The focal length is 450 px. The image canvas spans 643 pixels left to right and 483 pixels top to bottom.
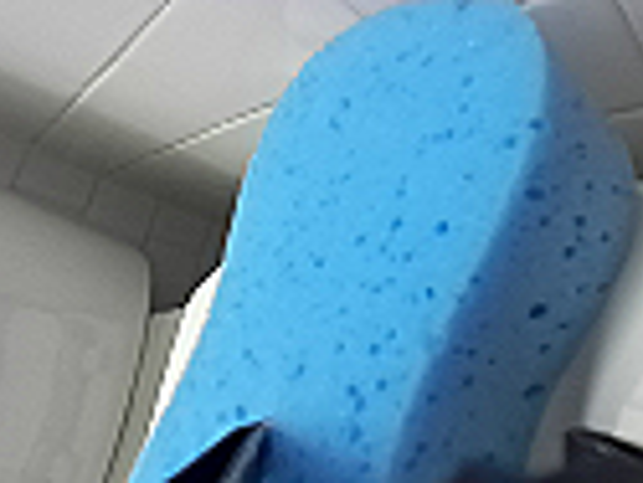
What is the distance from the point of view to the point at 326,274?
11.3 cm

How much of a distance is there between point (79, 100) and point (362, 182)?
352 millimetres

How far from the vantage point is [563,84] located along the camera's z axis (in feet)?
0.31

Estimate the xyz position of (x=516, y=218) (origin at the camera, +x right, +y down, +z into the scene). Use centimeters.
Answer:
(3.8, -0.5, 8.7)

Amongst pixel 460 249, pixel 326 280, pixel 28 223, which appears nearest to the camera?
pixel 460 249

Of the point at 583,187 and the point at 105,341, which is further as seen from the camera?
the point at 105,341

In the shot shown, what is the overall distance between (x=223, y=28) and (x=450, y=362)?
0.701 feet

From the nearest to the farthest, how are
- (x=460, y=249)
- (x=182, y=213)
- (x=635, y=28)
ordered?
(x=460, y=249)
(x=635, y=28)
(x=182, y=213)

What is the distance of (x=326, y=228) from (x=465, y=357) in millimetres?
49

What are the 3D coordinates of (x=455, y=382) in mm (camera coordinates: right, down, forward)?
(27, 29, 90)

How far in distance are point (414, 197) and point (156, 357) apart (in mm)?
370

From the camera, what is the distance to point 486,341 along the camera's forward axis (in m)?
0.09

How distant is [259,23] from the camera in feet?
0.73

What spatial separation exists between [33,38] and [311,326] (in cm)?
31.5

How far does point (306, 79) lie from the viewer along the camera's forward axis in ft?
0.51

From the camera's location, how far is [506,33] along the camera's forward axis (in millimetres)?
100

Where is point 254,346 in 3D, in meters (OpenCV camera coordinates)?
(-0.018, 0.029, 0.123)

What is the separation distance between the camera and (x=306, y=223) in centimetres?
12.7

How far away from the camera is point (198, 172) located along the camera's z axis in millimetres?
458

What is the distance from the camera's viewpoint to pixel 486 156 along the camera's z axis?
93mm

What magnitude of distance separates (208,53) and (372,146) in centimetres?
18.5

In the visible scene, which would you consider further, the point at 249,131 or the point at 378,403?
the point at 249,131

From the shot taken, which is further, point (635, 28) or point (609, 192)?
point (635, 28)
